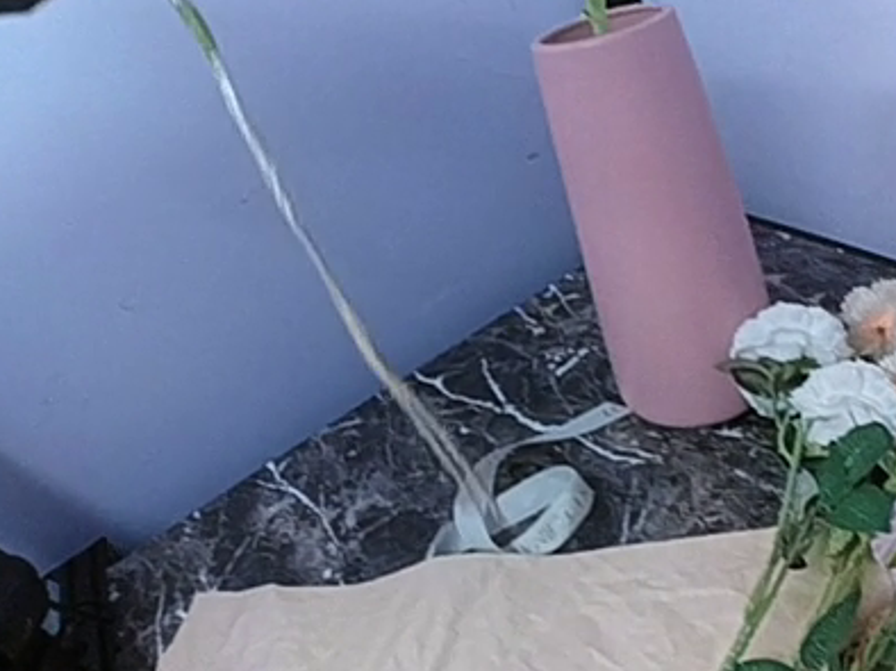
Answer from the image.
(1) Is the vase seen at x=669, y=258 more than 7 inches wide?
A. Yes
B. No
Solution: B.
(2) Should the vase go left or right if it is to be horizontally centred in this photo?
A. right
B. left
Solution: B.
